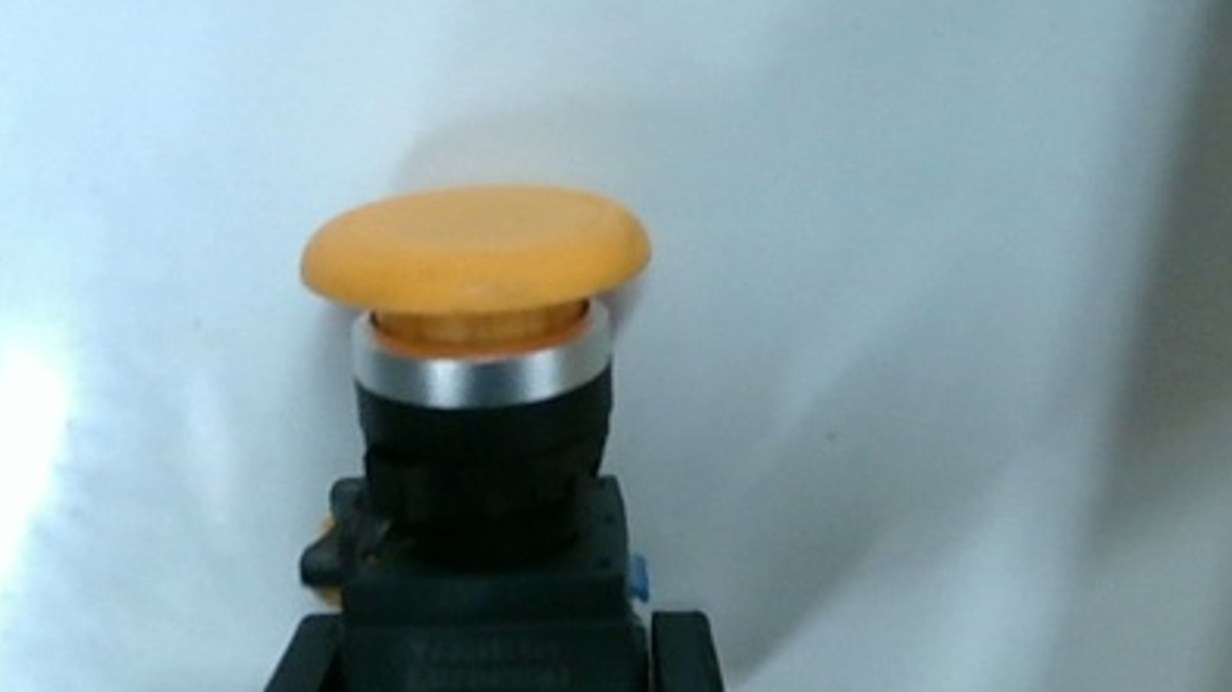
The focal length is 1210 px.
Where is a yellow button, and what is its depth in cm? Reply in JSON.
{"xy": [467, 265], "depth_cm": 13.6}
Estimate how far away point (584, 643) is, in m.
0.137
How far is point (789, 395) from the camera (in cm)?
19.8
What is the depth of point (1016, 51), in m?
0.187
